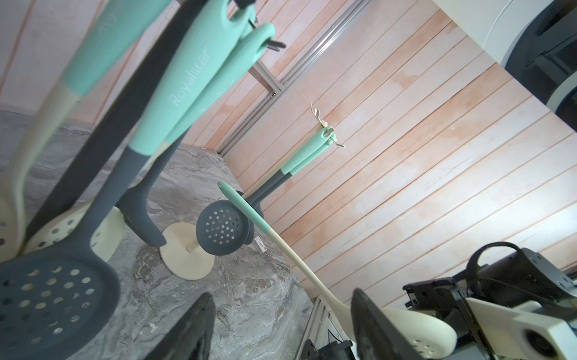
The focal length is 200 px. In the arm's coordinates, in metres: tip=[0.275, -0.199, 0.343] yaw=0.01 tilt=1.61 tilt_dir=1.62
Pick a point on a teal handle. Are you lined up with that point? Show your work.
Teal handle: pixel (127, 16)
Going straight down, the gripper lands: below the picture
Offset right in the picture ≈ -0.140 m
Offset up in the picture ≈ 0.063 m
Picture right, in the arm's axes = (cos(yaw), sin(yaw)) = (cos(0.01), sin(0.01)) = (1.000, 0.010)
Picture up, in the arm's axes = (-sin(yaw), cos(yaw)) = (-0.010, 1.000)
Move = offset right · picture right + offset up · picture up = -0.140 · (1.000, 0.010) + 0.063 · (-0.010, 1.000) = (-0.141, 0.062) m
Goal = tip + move = (0.275, -0.199) + (-0.141, 0.062) = (0.134, -0.137) m
Distance to move = √((-0.141)² + 0.062²) = 0.154 m
Lined up (within 0.02 m)? 0.154 ≥ 0.02, so no
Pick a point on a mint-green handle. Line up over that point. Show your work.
Mint-green handle: pixel (249, 49)
Going straight down, the gripper lands: below the picture
Offset right in the picture ≈ -0.090 m
Offset up in the picture ≈ 0.082 m
Picture right, in the arm's axes = (cos(yaw), sin(yaw)) = (cos(0.01), sin(0.01)) = (1.000, 0.010)
Picture up, in the arm's axes = (-sin(yaw), cos(yaw)) = (-0.010, 1.000)
Move = offset right · picture right + offset up · picture up = -0.090 · (1.000, 0.010) + 0.082 · (-0.010, 1.000) = (-0.091, 0.081) m
Goal = tip + move = (0.275, -0.199) + (-0.091, 0.081) = (0.184, -0.118) m
Distance to move = √((-0.091)² + 0.081²) = 0.122 m
Lined up already (within 0.02 m)? 0.122 ≥ 0.02, so no
